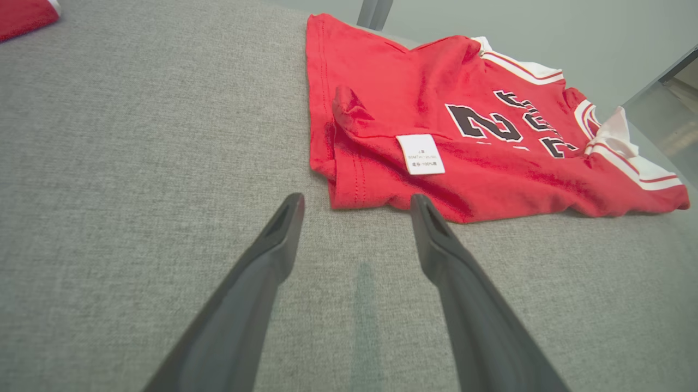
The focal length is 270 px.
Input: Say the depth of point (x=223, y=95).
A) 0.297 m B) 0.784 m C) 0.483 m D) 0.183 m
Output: D
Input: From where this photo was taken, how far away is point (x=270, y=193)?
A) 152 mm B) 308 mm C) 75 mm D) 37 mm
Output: A
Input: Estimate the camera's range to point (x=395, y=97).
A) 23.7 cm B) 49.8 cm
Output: A
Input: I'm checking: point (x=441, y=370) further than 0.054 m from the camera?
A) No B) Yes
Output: B
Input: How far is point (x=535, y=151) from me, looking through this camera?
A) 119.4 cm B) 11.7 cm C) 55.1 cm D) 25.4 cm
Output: D
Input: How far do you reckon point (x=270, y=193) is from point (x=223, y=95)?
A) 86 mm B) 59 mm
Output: A
